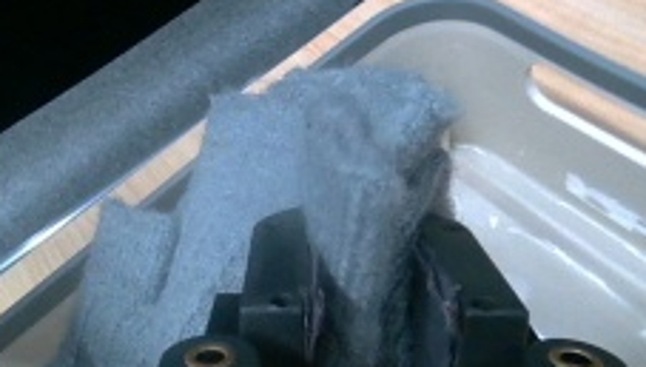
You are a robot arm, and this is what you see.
**How far off is the bin near x=579, y=231 from the spot at x=132, y=112?**
115.6 centimeters.

**What distance is the spot at x=607, y=29 from the camera at?**
35.2 centimeters.

**Depth of the bin near x=579, y=231 from the viewer?**
27.7 centimeters.

**For this image, is the camera closer to the spot at x=72, y=135 or not, when compared with the spot at x=58, y=339?**
No.

**is the spot at x=160, y=9 behind the spot at x=618, y=234 depth-wise**
Yes.

**What's the distance to the spot at x=317, y=7 from the camera position?**
136.6 centimeters.

**100 centimeters — is the spot at x=132, y=112 closer than that to the camera?**
No.

